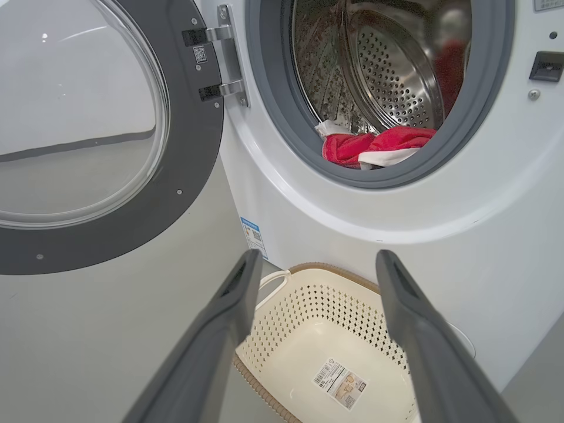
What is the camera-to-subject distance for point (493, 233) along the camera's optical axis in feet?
0.92

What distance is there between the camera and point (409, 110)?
64.2cm

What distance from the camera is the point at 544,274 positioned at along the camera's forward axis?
0.863 ft

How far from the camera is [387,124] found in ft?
2.21

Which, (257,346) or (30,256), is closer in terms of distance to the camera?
(30,256)

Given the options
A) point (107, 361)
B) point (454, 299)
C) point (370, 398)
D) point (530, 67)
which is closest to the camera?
point (530, 67)

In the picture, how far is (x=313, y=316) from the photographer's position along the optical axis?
1.849 feet

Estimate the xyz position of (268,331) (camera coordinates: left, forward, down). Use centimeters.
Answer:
(2.4, 51.0, 21.3)

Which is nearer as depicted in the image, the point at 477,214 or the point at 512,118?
the point at 512,118

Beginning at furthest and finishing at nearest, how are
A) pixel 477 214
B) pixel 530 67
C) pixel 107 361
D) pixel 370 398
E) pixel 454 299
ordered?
pixel 107 361 > pixel 370 398 > pixel 454 299 > pixel 477 214 > pixel 530 67

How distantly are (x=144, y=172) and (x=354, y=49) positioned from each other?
0.51 m

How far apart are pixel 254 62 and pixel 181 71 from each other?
0.344 feet

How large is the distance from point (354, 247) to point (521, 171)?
0.25 metres

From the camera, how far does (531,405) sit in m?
0.38

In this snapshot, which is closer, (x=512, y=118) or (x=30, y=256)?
(x=512, y=118)

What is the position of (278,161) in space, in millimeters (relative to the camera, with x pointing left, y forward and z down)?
(6, 508, -89)

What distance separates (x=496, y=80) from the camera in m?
0.23

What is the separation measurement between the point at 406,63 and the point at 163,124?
0.52 metres

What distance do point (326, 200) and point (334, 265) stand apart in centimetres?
12.6

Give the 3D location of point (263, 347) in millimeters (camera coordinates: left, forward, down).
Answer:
(33, 506, 239)

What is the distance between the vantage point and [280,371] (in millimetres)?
502

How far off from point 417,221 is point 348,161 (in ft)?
0.44

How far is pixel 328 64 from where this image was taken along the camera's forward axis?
62.3cm
